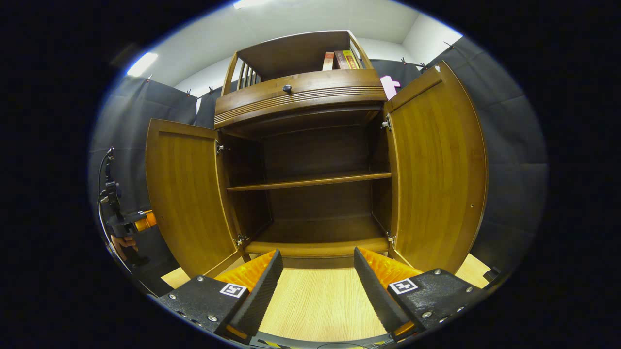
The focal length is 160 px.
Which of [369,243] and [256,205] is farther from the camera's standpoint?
[256,205]

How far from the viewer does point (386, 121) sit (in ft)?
1.222

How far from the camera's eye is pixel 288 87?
0.380 metres

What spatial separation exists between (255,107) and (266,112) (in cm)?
4.8

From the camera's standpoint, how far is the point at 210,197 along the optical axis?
411 millimetres

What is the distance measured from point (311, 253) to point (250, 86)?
0.713 m

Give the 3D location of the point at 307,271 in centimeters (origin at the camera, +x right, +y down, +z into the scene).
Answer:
(-1.3, 40.7, 49.3)

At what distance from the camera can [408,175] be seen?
321 mm

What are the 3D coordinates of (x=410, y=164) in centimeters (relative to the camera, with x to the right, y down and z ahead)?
(23.0, -3.5, 30.5)

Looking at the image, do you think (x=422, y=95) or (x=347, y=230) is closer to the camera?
(x=422, y=95)

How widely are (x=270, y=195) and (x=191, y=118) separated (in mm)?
1145

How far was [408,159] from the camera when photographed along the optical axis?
0.314 metres

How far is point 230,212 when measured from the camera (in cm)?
50.0

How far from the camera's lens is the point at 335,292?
1.164ft

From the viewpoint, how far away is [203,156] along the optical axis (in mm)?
389

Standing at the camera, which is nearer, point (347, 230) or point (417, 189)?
point (417, 189)

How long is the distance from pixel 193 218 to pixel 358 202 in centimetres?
74.7

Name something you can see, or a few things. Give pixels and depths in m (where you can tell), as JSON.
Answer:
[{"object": "shoe cabinet", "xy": [310, 160], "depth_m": 0.805}, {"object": "desk", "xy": [315, 303]}]
